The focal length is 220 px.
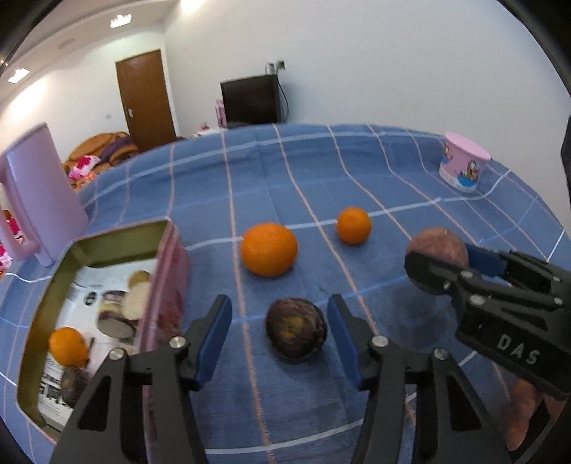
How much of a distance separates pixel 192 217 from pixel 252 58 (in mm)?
1888

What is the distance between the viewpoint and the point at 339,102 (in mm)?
1087

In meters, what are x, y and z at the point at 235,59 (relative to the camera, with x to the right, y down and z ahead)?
(-0.412, -1.739, 1.470)

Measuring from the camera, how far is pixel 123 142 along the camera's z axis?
2.364 m

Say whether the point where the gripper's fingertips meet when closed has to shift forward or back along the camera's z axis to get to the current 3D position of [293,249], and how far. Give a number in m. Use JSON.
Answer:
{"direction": "forward", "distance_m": 0.040}

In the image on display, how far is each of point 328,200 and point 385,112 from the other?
1.040m

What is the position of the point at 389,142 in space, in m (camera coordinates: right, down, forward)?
(0.199, -0.182, 0.326)

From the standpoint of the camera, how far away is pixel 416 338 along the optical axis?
4.87 inches

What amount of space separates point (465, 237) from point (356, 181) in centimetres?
17.3

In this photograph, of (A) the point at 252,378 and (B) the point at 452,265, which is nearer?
(B) the point at 452,265

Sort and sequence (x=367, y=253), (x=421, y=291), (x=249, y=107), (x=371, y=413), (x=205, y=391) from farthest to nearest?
(x=249, y=107) → (x=367, y=253) → (x=421, y=291) → (x=205, y=391) → (x=371, y=413)

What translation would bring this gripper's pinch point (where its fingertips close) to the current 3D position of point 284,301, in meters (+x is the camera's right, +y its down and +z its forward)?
(0.004, 0.000, 0.002)

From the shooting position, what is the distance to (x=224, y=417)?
0.096 meters

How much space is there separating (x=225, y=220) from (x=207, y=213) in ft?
0.105

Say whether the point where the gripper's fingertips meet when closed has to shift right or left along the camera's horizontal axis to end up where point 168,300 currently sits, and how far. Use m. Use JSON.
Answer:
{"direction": "left", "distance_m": 0.076}

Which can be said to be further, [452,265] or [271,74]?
[271,74]

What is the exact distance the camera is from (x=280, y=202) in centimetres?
26.0

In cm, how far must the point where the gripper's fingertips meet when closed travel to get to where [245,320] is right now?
3.6

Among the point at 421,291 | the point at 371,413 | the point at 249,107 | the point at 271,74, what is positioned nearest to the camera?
the point at 371,413

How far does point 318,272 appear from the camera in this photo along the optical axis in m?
0.178

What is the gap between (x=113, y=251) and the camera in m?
0.184

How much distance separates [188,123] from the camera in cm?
300.3

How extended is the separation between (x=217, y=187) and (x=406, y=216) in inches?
9.94

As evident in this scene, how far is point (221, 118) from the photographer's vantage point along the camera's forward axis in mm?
1927

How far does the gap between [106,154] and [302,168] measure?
3344 mm

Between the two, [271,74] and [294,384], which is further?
[271,74]

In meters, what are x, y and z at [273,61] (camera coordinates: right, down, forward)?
(-0.046, -1.384, 1.229)
